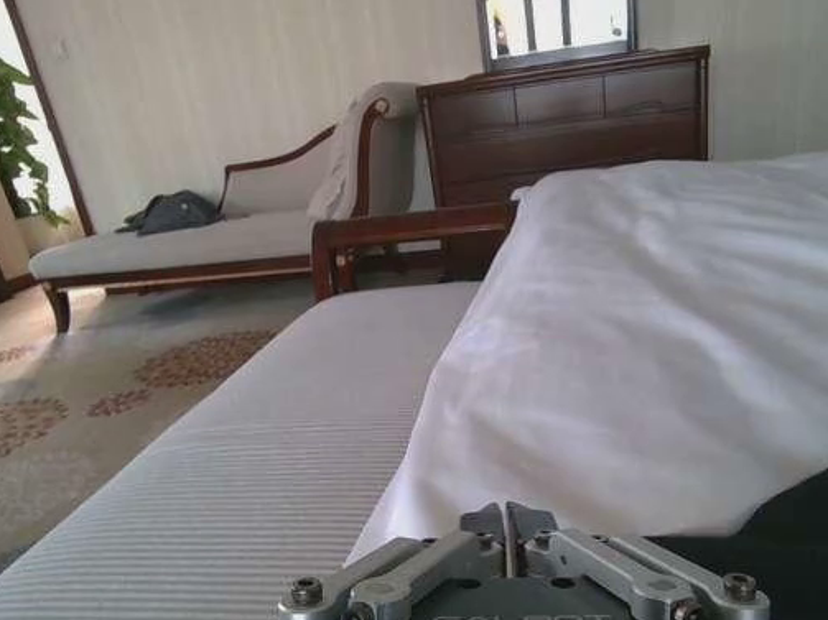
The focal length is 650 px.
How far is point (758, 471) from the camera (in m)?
0.288
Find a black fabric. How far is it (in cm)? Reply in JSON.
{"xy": [180, 209], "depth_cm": 319.9}
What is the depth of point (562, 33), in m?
2.920
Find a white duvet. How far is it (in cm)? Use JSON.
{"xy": [685, 333], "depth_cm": 45.2}
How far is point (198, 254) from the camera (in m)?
2.856
